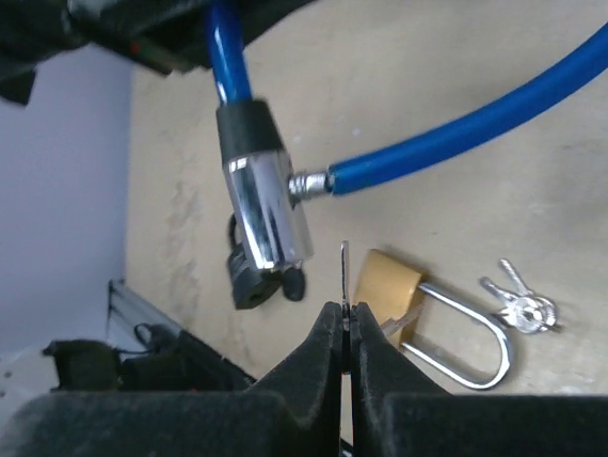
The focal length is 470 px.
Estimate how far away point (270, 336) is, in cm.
42.6
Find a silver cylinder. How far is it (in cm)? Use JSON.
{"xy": [269, 214], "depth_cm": 16.3}
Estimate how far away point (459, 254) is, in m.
0.276
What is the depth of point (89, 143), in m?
0.675
